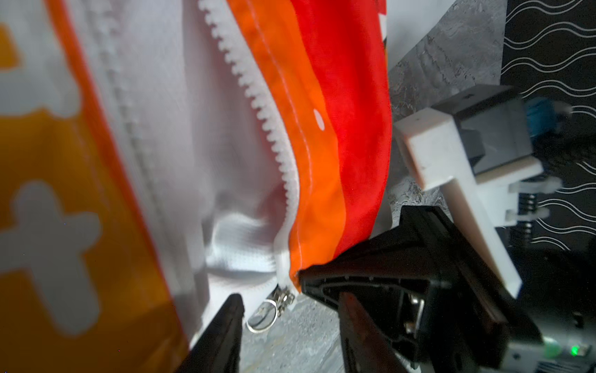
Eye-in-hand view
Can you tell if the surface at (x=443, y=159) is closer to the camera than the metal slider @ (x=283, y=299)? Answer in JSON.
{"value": true}
